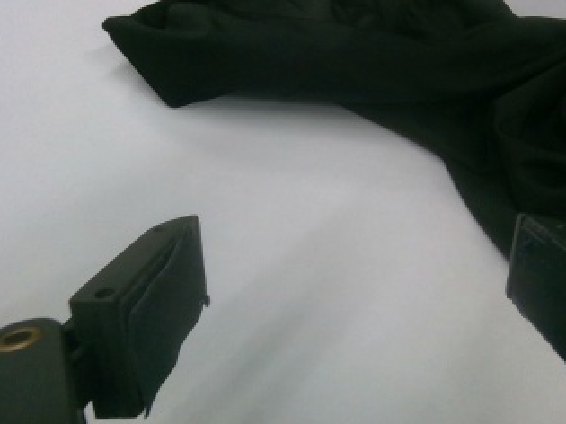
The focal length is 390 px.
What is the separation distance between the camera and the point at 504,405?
0.149 m

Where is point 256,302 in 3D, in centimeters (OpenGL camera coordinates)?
(-1.1, -3.8, -16.5)

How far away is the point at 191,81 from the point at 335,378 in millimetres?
168

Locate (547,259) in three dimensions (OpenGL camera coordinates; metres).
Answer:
(0.055, -0.010, -0.077)

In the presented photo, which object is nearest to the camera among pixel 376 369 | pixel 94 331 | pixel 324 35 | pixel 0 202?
pixel 94 331

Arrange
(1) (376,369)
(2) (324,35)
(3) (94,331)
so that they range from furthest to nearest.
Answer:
(2) (324,35) > (1) (376,369) > (3) (94,331)

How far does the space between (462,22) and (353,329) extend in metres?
0.228

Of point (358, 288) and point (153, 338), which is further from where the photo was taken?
point (358, 288)

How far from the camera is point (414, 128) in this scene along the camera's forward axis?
0.227 m

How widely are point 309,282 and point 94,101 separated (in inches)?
6.06

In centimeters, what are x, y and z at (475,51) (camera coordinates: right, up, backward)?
(11.4, 9.6, -22.1)

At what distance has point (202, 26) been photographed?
0.221 m

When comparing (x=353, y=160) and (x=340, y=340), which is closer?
(x=340, y=340)

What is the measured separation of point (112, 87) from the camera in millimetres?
229

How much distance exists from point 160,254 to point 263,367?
3.44 inches

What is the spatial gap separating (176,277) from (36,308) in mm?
103

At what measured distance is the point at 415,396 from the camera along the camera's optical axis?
0.149 m

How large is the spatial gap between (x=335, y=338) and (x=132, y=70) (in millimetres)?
192

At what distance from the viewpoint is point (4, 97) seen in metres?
0.215

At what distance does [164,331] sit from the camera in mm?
80

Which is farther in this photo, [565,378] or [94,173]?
[94,173]

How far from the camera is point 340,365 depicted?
153mm

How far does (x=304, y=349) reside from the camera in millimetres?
156
